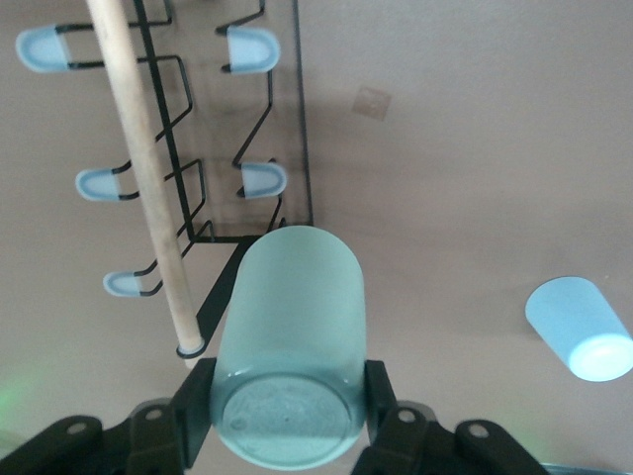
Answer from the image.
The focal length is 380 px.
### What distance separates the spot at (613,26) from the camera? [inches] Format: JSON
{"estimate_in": 11.6}

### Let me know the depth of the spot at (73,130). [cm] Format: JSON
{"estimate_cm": 36.8}

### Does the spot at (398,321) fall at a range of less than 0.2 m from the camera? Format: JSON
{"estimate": false}

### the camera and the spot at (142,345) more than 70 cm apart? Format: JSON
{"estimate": false}

